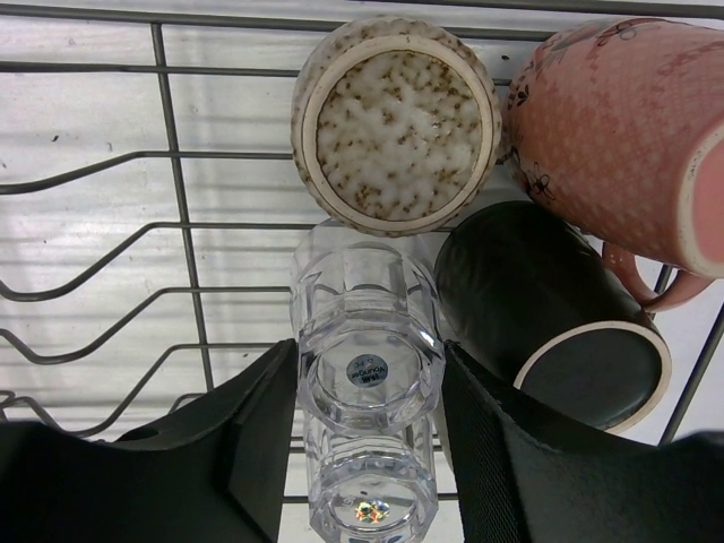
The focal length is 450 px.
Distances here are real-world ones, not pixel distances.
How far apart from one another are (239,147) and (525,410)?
16.3 centimetres

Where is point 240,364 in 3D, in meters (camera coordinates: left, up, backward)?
(0.073, -0.048, -0.247)

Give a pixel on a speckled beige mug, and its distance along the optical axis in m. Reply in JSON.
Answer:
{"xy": [396, 125], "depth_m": 0.135}

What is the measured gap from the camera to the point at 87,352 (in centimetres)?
23.9

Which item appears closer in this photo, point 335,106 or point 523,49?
point 335,106

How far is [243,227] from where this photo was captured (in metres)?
0.21

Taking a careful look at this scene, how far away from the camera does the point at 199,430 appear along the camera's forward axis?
0.133 feet

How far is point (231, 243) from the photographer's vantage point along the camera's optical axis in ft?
0.71

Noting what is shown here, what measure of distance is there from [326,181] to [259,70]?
0.08 meters

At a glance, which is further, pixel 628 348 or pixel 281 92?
pixel 281 92

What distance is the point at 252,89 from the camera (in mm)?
185

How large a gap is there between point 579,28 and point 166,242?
194 mm

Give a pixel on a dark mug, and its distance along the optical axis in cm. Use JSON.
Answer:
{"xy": [532, 294], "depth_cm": 14.1}

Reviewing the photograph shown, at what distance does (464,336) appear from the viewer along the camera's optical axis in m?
0.17

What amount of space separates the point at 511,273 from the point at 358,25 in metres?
0.09

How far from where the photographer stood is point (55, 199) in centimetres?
20.1

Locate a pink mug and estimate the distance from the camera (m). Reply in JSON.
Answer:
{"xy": [611, 125], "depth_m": 0.115}

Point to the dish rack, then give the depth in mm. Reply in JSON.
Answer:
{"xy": [170, 243], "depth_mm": 214}

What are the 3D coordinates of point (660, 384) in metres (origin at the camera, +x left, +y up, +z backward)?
(-0.089, -0.032, -0.135)

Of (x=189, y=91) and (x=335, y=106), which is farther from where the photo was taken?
(x=189, y=91)

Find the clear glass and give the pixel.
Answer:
[368,339]

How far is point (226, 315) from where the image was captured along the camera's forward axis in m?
0.23
